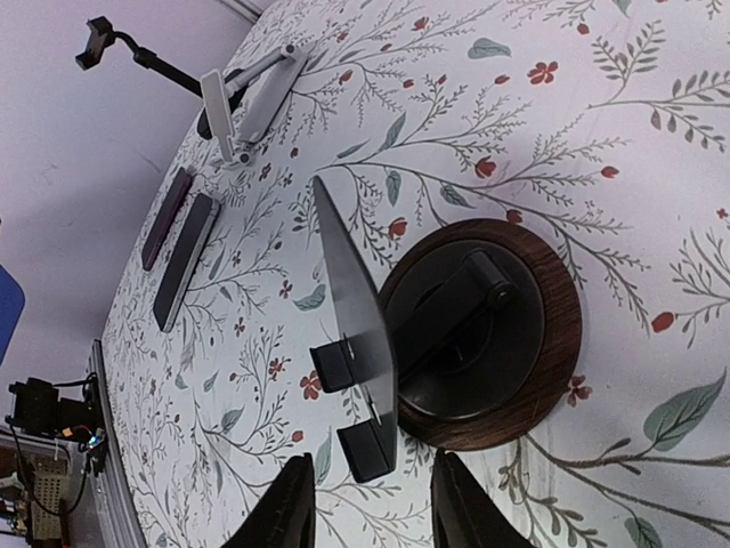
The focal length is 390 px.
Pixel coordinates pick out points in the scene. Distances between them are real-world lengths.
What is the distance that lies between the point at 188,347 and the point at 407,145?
252 millimetres

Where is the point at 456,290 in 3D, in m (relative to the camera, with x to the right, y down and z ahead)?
(0.031, 0.006, 0.133)

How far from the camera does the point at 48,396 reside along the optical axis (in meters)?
0.424

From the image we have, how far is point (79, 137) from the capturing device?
0.534 meters

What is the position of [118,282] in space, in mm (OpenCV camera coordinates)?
(-491, 21, 661)

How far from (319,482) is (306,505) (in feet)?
0.368

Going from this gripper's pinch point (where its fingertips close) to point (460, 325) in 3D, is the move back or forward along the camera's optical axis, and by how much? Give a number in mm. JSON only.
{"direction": "forward", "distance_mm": 37}

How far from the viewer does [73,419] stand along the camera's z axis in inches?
17.25

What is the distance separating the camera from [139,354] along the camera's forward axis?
0.411m

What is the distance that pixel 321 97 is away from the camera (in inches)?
11.82

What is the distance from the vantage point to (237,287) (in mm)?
285

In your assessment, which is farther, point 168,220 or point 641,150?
point 168,220

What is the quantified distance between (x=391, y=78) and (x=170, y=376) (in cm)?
32.0

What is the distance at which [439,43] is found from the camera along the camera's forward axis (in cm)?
22.2

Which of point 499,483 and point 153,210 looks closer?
point 499,483

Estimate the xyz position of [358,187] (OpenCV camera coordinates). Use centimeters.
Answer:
(-0.5, -5.0, 22.7)

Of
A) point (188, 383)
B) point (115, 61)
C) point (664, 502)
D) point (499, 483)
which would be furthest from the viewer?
point (115, 61)

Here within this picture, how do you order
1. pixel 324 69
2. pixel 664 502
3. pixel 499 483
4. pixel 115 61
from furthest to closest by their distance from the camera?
pixel 115 61, pixel 324 69, pixel 499 483, pixel 664 502

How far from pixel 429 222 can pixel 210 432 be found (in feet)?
0.702

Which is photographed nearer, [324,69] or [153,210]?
[324,69]

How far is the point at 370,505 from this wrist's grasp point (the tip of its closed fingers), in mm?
76

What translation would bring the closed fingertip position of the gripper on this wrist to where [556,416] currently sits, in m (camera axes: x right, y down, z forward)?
(0.063, -0.003, 0.023)

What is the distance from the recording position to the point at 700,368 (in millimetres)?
88

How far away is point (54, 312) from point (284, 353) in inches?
26.30

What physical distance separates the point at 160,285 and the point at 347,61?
0.312 m

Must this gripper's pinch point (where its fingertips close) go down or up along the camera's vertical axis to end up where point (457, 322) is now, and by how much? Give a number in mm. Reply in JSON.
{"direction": "up", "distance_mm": 35}

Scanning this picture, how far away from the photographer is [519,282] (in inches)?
5.13
